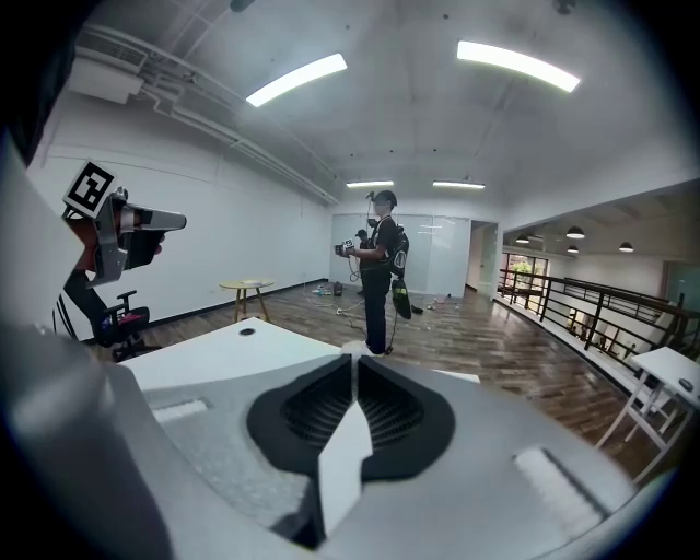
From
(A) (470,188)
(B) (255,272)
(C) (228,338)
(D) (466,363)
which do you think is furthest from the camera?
(A) (470,188)

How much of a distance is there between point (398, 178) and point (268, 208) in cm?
359.6

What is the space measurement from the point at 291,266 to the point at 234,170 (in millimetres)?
2425

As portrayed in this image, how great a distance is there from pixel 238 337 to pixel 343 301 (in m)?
2.956

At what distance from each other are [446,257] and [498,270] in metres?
1.528

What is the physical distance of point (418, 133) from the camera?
2556mm

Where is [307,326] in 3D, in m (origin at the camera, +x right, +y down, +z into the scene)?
(-0.654, 0.647, 2.178)

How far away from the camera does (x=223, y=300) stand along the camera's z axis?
93.88 inches

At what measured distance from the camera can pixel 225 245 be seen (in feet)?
7.633

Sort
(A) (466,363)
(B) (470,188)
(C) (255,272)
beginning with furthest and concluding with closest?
(B) (470,188)
(C) (255,272)
(A) (466,363)

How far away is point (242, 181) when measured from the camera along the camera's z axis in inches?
92.74

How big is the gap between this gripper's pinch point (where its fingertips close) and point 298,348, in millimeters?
443

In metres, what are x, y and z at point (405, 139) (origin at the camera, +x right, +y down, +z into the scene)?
(1.041, -2.942, 2.791)

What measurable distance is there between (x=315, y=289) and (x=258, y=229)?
2017 millimetres

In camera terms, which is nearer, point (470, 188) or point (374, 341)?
point (374, 341)

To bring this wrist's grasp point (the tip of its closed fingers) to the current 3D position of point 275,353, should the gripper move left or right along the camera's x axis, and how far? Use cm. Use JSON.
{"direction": "left", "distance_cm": 22.9}

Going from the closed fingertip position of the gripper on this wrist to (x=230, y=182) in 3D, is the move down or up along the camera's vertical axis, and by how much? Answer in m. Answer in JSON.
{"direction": "up", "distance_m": 1.690}

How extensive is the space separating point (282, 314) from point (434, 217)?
4.350 meters

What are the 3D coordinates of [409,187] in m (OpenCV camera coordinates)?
(1.535, -2.614, 4.242)

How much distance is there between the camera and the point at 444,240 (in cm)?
412.8

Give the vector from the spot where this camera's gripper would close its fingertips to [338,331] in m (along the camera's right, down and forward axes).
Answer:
(-0.216, 0.636, 1.997)

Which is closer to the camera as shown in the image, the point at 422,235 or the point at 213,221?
the point at 213,221

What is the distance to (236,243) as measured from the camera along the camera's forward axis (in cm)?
252.1

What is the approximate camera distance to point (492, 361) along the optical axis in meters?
1.392

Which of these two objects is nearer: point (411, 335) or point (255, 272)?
point (411, 335)

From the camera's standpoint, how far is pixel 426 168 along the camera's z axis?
3640 millimetres

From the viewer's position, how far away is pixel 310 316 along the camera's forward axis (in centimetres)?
251.4
